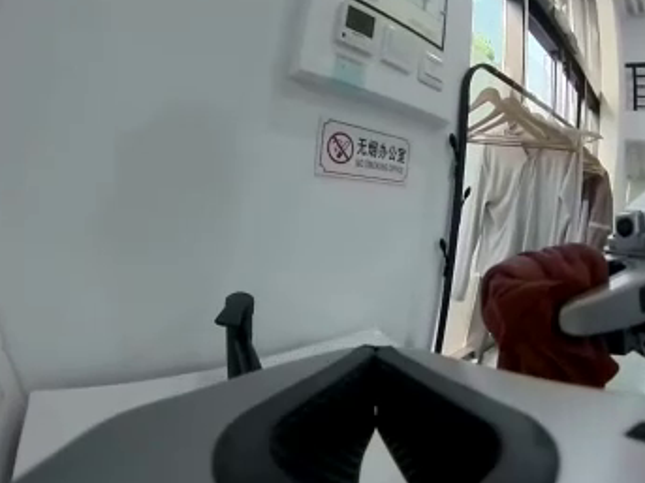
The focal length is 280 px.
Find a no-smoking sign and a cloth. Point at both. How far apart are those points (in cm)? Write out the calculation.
No-smoking sign: at (348, 151), depth ≈ 58.3 cm
Cloth: at (523, 294), depth ≈ 17.1 cm
Gap in the image plane ≈ 23.1 cm
Depth gap = 58.3 - 17.1 = 41.2 cm
Distance = √(gap in the image plane² + depth gap²) = √(23.1² + 41.2²) = 47.2 cm
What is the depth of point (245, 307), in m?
0.381
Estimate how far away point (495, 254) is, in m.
1.039
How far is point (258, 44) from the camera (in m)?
0.436
